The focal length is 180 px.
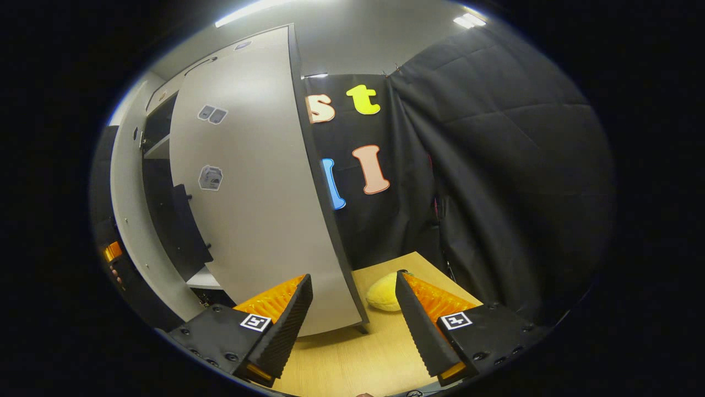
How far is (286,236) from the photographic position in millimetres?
260

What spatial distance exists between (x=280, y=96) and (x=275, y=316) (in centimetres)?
31.2

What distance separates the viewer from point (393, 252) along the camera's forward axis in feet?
3.780

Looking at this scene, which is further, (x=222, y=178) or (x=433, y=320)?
(x=222, y=178)

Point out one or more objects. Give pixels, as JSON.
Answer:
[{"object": "pale wooden tabletop", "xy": [352, 363]}, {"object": "shoe cabinet", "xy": [132, 220]}]

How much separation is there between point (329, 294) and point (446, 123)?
3.141 feet

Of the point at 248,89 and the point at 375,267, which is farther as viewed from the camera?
the point at 375,267

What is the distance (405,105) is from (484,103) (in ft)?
2.090

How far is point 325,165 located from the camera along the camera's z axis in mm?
926

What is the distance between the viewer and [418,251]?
1.103 meters

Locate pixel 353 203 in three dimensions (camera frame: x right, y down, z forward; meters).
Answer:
(0.001, 0.007, 1.011)

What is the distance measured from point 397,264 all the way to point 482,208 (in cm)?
52.5

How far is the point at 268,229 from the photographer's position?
25.0 centimetres

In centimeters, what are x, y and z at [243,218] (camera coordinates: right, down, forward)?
(-17.1, 2.7, 23.5)

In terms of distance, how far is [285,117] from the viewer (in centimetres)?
22.8

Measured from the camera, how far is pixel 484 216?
0.660 meters

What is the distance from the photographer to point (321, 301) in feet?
0.982
